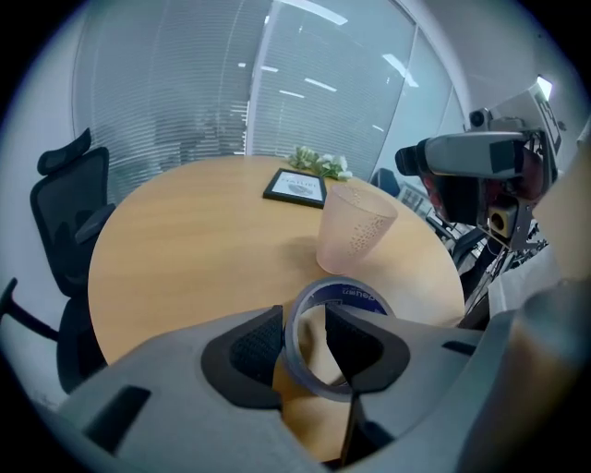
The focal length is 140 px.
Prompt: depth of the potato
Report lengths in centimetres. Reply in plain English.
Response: There isn't a potato in this view.

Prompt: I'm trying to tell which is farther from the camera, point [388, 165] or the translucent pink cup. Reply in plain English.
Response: Point [388, 165].

